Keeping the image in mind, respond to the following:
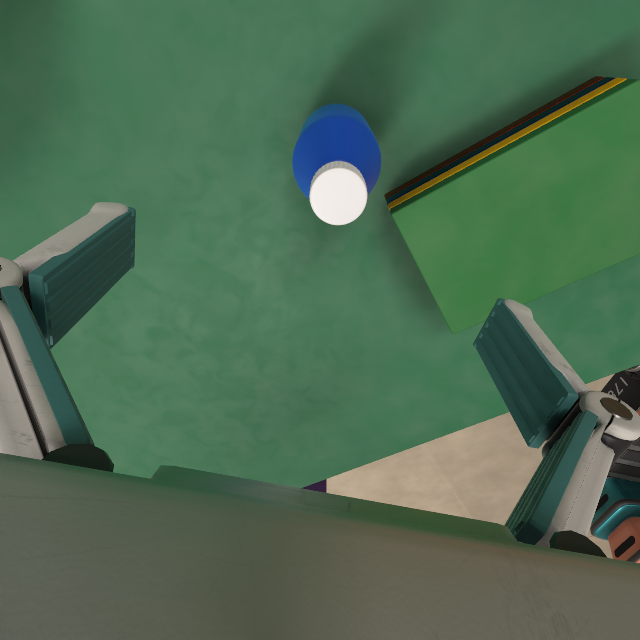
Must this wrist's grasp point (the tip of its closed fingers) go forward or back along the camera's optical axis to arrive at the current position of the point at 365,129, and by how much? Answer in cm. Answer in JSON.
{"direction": "forward", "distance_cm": 9.7}

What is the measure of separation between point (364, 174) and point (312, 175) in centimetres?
3.0

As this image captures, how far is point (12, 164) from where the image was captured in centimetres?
36.9

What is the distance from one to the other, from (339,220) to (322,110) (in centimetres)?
13.0

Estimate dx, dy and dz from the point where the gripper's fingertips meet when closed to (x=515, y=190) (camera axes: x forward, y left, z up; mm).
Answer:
(145, -146, 81)

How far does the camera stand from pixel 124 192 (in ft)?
1.246

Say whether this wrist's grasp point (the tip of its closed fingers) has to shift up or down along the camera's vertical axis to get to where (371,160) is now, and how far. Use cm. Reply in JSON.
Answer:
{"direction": "up", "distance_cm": 8.2}

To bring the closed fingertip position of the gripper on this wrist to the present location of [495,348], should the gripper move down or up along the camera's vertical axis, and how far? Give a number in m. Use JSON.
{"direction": "down", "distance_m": 0.027}

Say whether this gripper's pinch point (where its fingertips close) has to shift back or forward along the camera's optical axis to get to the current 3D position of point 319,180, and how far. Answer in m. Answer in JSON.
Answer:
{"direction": "forward", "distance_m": 0.042}

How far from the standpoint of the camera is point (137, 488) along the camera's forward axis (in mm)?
49

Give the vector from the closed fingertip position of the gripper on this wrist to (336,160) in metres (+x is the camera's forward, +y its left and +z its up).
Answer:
(0.054, -0.009, 0.069)

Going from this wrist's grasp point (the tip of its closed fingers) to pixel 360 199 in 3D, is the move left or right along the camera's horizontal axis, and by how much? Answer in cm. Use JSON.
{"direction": "right", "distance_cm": 2.1}

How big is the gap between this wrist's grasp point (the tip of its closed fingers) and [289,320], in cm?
27.8

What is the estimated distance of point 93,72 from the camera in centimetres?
33.1

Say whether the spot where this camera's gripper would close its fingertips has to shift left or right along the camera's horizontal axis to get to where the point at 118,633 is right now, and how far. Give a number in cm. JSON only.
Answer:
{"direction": "left", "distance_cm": 1.7}

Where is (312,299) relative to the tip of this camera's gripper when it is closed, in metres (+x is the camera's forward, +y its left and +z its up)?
(0.261, 0.007, 0.005)

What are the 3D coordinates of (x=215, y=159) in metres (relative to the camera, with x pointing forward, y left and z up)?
(0.363, 0.089, 0.137)

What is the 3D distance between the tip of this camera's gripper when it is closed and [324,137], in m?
0.124

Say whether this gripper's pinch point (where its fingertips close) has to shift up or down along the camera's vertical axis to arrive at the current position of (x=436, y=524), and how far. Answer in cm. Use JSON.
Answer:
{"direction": "down", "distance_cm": 4.5}

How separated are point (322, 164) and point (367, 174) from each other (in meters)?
0.031
